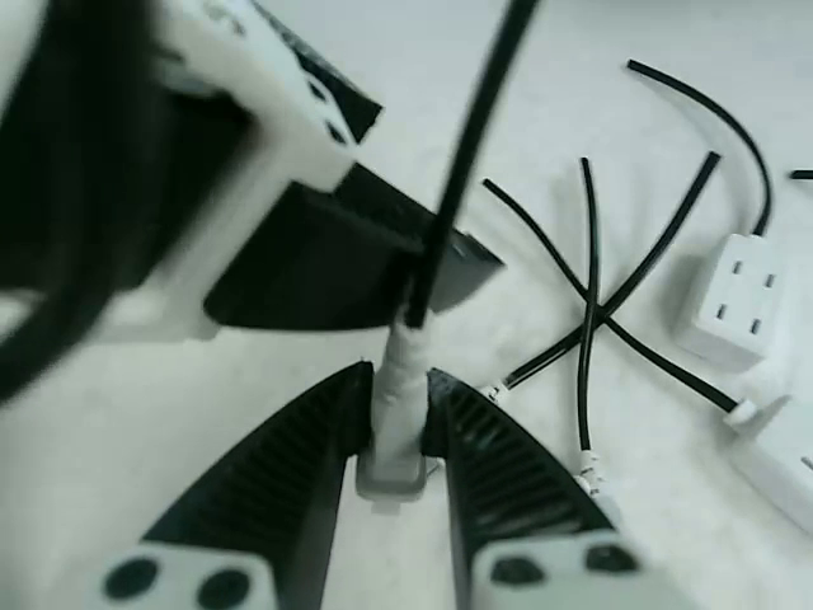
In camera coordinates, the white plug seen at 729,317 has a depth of 0.207 m.
